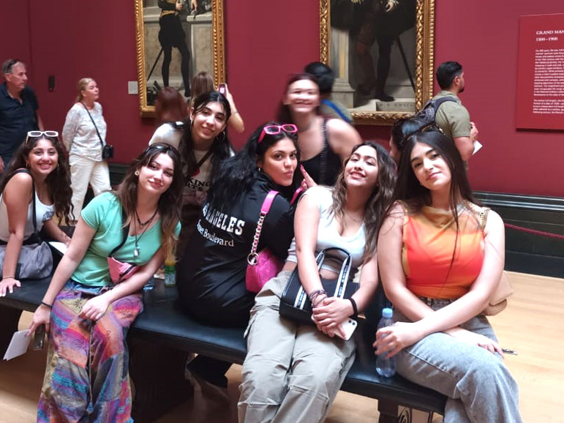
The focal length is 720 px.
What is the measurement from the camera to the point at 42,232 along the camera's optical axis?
455cm

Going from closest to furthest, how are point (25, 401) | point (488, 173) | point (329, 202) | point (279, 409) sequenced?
1. point (279, 409)
2. point (329, 202)
3. point (25, 401)
4. point (488, 173)

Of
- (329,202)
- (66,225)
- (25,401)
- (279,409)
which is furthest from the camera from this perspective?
(66,225)

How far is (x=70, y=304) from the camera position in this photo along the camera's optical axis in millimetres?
3538

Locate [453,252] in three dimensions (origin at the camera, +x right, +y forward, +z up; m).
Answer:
(0.71, 3.01, -0.17)

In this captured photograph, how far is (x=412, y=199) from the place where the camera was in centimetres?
318

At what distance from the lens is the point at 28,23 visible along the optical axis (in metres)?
10.6

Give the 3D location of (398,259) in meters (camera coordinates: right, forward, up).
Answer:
(0.49, 3.06, -0.20)

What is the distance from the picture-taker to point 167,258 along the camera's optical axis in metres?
4.23

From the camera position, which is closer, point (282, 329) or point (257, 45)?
point (282, 329)

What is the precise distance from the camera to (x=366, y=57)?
25.0 ft

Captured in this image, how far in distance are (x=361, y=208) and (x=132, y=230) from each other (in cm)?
116

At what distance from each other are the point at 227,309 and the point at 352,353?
68 centimetres

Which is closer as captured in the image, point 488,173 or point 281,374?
point 281,374

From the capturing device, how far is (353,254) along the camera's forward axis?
10.8ft

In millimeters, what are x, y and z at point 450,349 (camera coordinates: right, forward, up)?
(647, 2806, -531)

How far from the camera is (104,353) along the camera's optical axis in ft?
10.9

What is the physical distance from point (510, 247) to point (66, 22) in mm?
6792

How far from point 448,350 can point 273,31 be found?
243 inches

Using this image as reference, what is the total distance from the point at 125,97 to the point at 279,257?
6910 millimetres

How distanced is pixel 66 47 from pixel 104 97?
969 mm

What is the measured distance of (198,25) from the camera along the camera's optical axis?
8.91m

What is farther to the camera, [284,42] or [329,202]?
[284,42]
